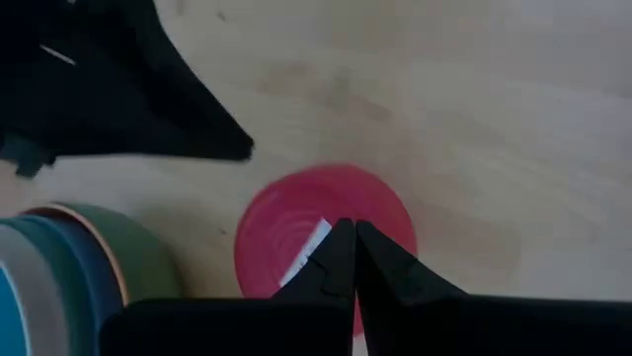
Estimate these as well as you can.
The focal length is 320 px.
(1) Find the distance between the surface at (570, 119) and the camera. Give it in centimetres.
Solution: 18.0
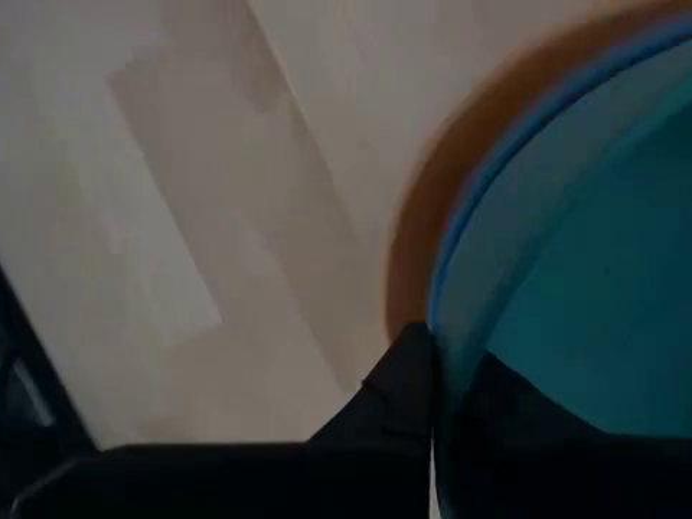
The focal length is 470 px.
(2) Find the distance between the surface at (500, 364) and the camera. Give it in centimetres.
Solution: 7.9
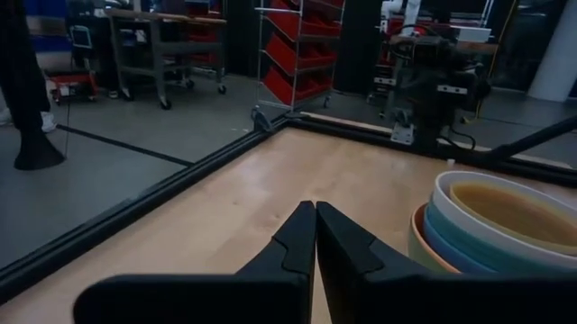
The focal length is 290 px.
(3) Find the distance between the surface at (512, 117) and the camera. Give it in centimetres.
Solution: 376.5
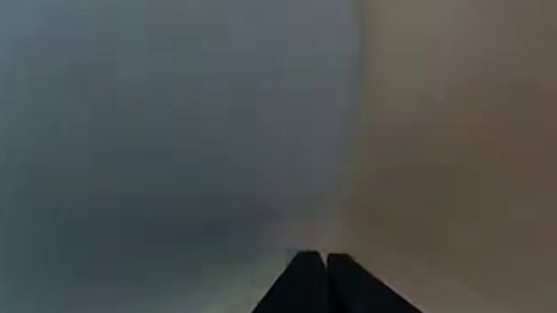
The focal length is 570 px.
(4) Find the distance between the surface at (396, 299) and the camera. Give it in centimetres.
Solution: 8.0
